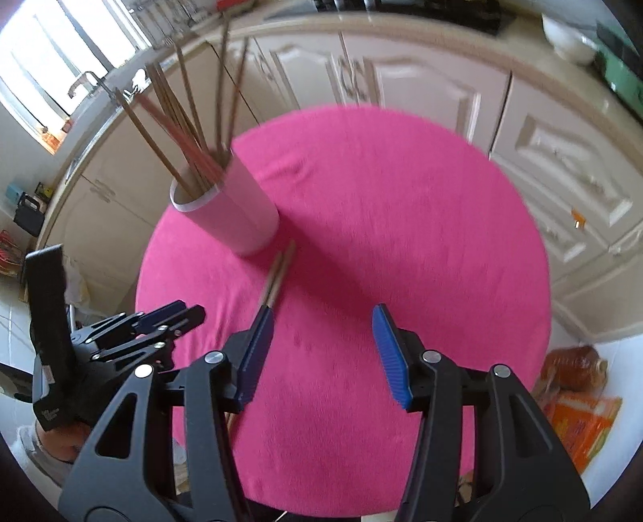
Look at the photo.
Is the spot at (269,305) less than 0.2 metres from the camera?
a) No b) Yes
a)

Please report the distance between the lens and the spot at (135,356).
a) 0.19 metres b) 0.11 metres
b)

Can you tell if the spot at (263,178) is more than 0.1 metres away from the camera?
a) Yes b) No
a)

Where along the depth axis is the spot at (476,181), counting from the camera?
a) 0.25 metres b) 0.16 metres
a)

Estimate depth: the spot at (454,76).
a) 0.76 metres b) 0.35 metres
b)

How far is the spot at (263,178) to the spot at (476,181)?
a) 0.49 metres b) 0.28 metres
b)

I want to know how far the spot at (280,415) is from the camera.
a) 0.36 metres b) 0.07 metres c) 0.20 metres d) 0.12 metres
c)

